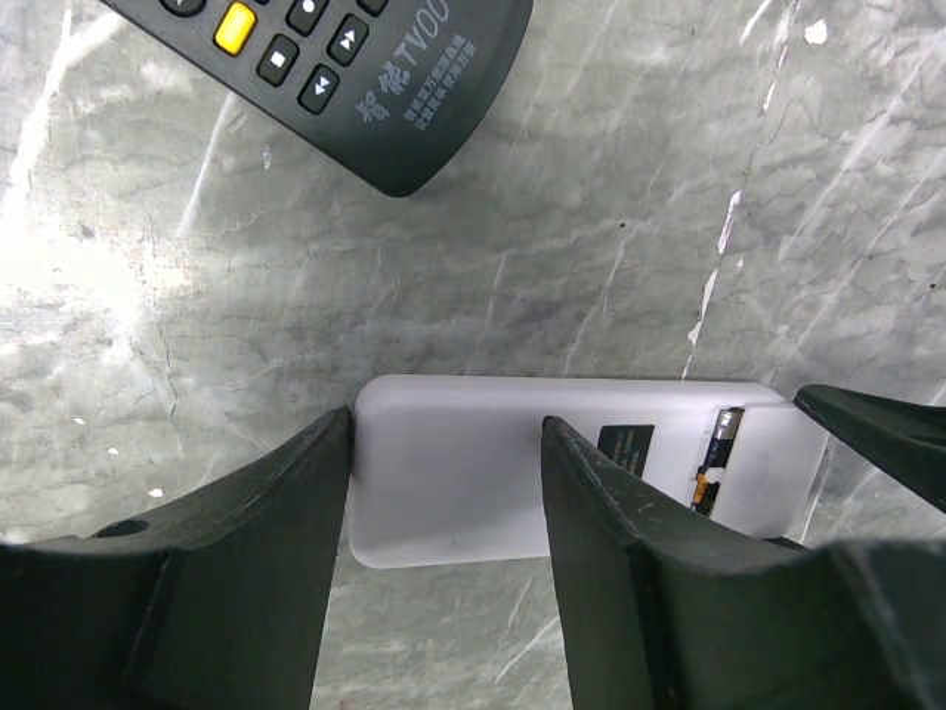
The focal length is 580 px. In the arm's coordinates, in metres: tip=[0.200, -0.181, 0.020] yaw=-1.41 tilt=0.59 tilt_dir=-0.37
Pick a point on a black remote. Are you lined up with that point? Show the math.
Black remote: pixel (386, 82)
Spot straight below the gripper: (448, 427)
Gap right in the image ≈ -0.014 m
Gap up in the image ≈ 0.079 m
Image right, in the arm's axes = (cos(yaw), sin(yaw)) = (cos(-1.41), sin(-1.41)) = (0.160, -0.987)
Image up, in the arm's axes = (-sin(yaw), cos(yaw)) = (0.987, 0.160)
Move = gap right * image right + gap up * image up = -0.014 * (0.160, -0.987) + 0.079 * (0.987, 0.160) = (0.076, 0.026) m
Goal = tip + move = (0.200, -0.181) + (0.076, 0.026) = (0.276, -0.155) m
Distance to move = sqrt(0.076^2 + 0.026^2) = 0.080 m
Lined up (within 0.02 m)? 0.080 >= 0.02, so no
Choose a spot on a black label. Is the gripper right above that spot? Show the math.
Black label: pixel (625, 444)
Spot straight below the gripper: (448, 427)
Gap right in the image ≈ 0.049 m
Gap up in the image ≈ -0.010 m
Image right, in the arm's axes = (cos(yaw), sin(yaw)) = (cos(-1.41), sin(-1.41)) = (0.160, -0.987)
Image up, in the arm's axes = (-sin(yaw), cos(yaw)) = (0.987, 0.160)
Move = gap right * image right + gap up * image up = 0.049 * (0.160, -0.987) + (-0.010) * (0.987, 0.160) = (-0.002, -0.050) m
Goal = tip + move = (0.200, -0.181) + (-0.002, -0.050) = (0.198, -0.231) m
Distance to move = sqrt((-0.002)^2 + (-0.050)^2) = 0.050 m
Lined up (within 0.02 m)? 0.050 >= 0.02, so no
